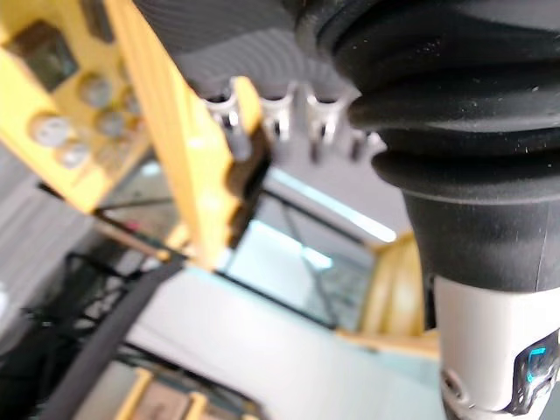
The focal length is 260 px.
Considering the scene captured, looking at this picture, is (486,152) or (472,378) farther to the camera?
(472,378)

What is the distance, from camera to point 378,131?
66 millimetres

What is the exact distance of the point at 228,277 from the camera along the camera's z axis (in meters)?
1.076

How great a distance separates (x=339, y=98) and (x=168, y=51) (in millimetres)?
64

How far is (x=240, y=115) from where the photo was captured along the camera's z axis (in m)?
0.129

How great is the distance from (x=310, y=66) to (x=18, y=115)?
2.729 feet

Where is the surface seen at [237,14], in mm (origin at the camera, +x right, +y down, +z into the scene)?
(-13, -52, 68)

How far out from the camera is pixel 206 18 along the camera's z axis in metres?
0.070

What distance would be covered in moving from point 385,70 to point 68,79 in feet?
2.895

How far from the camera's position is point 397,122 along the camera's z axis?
0.053 meters

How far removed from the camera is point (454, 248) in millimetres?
66

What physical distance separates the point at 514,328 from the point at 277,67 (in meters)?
0.100

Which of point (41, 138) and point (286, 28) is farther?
point (41, 138)

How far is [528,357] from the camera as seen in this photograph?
2.68 inches

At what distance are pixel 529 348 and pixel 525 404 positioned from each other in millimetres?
19

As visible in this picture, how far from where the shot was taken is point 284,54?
0.080 metres

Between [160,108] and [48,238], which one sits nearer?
[160,108]

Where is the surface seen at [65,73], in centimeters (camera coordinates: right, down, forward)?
(-53.8, -34.7, 64.0)

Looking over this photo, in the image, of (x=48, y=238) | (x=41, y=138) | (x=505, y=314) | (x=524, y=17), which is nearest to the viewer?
(x=524, y=17)

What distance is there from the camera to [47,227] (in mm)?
1116

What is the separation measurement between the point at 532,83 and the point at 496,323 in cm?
5.8

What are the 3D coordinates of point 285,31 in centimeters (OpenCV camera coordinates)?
(-0.1, -4.8, 6.9)

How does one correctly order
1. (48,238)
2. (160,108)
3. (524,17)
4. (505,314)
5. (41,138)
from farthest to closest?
(48,238)
(41,138)
(160,108)
(505,314)
(524,17)
